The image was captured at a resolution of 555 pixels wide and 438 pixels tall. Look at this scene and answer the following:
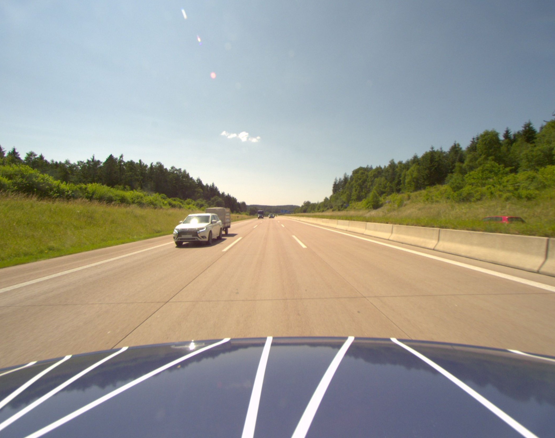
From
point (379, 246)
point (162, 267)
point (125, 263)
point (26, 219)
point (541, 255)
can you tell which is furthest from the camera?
point (26, 219)

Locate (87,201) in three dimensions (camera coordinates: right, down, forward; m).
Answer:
(-19.81, -1.85, 24.46)

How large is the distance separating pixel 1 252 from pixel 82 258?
402cm

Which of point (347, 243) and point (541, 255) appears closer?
point (541, 255)

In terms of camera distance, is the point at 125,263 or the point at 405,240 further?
the point at 405,240

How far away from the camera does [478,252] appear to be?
741 centimetres

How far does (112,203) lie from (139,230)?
9.96 meters

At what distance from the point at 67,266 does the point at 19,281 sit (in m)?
1.88

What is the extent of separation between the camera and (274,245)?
1228 cm

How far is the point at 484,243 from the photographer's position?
285 inches

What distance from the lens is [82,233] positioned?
15938 millimetres

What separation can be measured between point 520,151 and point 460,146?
90.3 feet

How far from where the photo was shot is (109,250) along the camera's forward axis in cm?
1215

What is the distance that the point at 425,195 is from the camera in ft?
191

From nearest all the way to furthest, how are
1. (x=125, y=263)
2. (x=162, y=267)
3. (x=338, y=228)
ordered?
(x=162, y=267) → (x=125, y=263) → (x=338, y=228)

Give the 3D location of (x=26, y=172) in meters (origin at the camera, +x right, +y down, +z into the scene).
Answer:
(-21.86, -4.06, 20.20)

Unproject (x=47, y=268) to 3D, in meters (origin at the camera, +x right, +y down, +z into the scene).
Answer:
(-8.02, 1.71, 8.16)

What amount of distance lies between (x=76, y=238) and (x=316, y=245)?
14.4m

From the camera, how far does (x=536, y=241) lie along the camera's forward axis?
6.16 metres

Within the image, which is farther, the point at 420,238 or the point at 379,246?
the point at 379,246

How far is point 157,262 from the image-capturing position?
340 inches

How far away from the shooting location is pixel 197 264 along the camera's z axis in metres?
8.21

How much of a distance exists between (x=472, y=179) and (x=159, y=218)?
195ft
